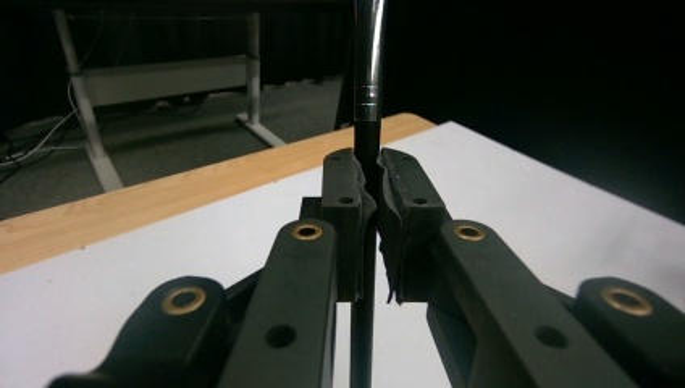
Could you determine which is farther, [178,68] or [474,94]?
[178,68]

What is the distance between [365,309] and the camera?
104 millimetres

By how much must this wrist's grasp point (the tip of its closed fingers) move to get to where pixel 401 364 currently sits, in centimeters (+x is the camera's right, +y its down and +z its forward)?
(3.4, 12.5, 14.8)

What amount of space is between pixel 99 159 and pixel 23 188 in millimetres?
284

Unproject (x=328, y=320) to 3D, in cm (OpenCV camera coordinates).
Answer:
(-0.2, 2.0, 5.6)

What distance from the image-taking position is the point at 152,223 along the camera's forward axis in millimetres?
341

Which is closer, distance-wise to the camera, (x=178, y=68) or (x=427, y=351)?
(x=427, y=351)

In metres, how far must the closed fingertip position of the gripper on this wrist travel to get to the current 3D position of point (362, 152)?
0.016

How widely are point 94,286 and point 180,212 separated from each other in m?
0.124

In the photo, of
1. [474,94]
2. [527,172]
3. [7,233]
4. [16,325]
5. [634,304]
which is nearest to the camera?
[634,304]

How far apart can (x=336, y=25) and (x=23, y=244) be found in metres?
2.456

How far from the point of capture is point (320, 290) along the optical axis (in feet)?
0.200

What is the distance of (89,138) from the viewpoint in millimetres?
1504

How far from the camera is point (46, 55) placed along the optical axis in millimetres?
1536

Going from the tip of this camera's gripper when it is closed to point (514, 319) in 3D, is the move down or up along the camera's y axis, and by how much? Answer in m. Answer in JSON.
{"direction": "down", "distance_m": 0.018}

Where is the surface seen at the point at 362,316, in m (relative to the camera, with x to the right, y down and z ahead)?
(0.006, 0.036, 0.105)

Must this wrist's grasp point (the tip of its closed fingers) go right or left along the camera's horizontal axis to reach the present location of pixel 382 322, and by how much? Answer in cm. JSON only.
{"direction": "right", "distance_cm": 2.3}

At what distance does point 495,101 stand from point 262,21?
158.5 cm

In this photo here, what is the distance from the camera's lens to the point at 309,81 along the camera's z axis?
2794 mm

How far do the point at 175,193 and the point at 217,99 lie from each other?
209.3 centimetres

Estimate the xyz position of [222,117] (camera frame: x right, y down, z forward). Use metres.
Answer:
(-0.722, -0.461, 2.100)

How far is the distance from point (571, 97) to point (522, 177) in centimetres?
46.4

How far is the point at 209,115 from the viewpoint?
6.904ft

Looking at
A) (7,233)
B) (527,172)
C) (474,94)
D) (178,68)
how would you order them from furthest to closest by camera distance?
(178,68)
(474,94)
(527,172)
(7,233)

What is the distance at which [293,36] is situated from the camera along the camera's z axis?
7.476 ft

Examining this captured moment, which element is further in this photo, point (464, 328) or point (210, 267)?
point (210, 267)

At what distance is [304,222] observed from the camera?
0.266 ft
